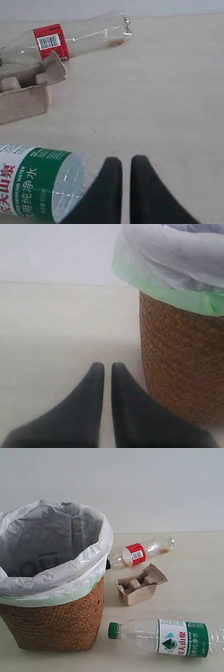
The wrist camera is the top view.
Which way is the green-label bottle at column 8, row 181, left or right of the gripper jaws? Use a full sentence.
To bring the tool in line with the green-label bottle at column 8, row 181, nudge it left.
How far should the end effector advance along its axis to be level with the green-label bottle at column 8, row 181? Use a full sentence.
The gripper's remaining advance to be level with the green-label bottle at column 8, row 181 is 128 mm.
